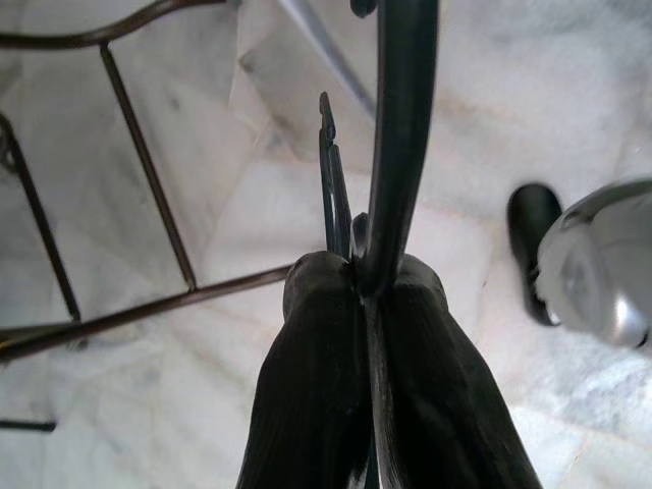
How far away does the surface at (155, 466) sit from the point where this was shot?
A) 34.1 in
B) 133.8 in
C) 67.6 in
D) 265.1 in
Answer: A
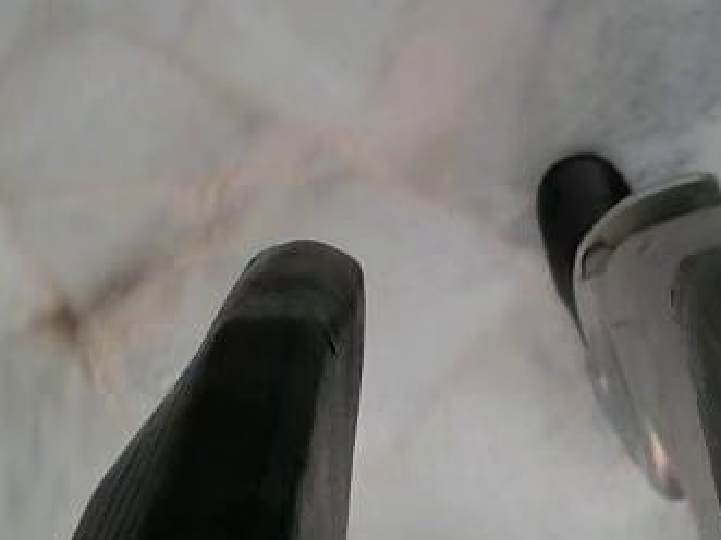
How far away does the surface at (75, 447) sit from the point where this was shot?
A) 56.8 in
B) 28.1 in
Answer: B
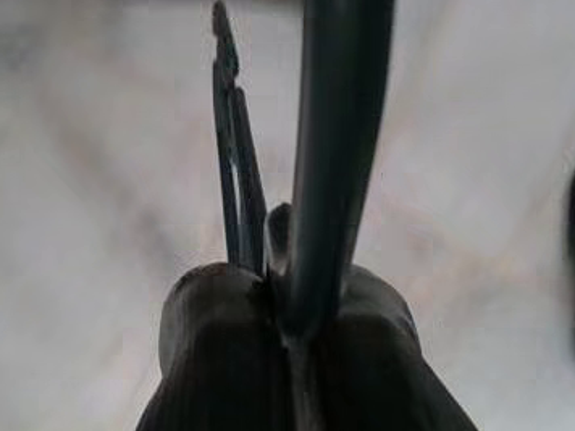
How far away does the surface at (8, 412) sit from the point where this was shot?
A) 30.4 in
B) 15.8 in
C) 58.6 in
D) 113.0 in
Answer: A
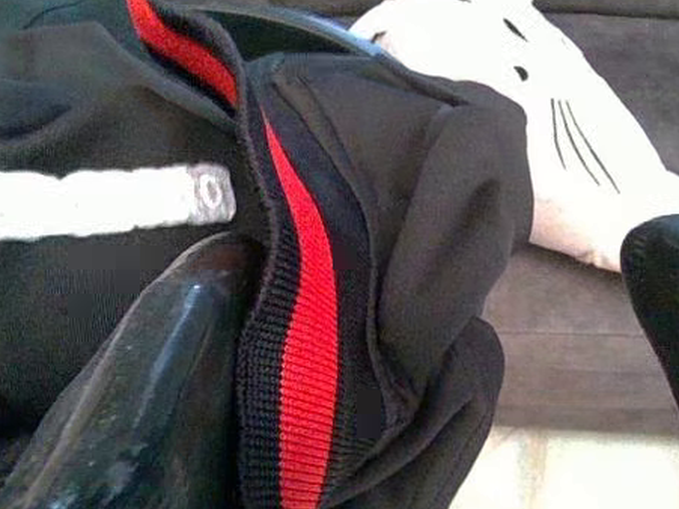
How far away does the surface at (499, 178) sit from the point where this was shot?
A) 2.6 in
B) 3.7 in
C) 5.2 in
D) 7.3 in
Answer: C
